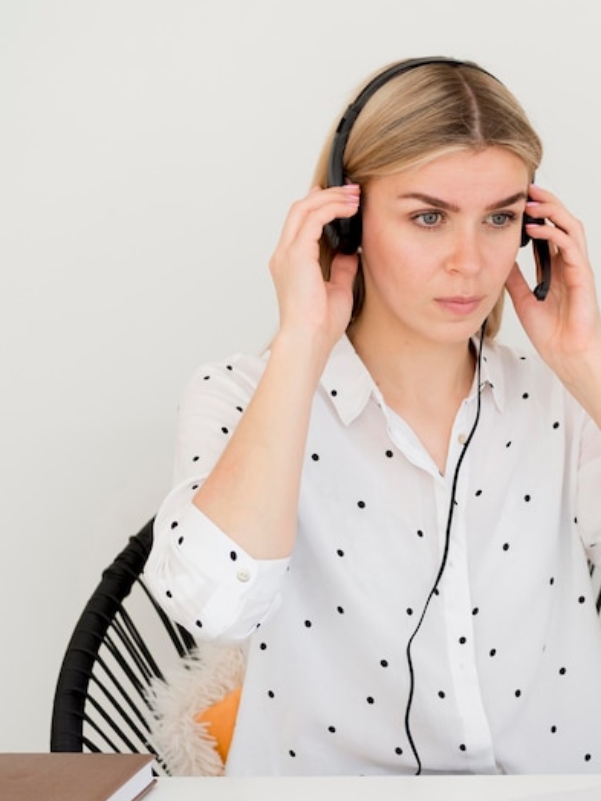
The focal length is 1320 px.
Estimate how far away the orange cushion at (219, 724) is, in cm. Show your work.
Edge pixels: (240, 686), (224, 763)
Physical span ~ 10.5 cm
Apparent span = sqrt((240 - 224)**2 + (763 - 686)**2) = 79 px
Distance from the camera = focal length * physical span / apparent span = 1320 * 10.5 / 79 = 175.4 cm
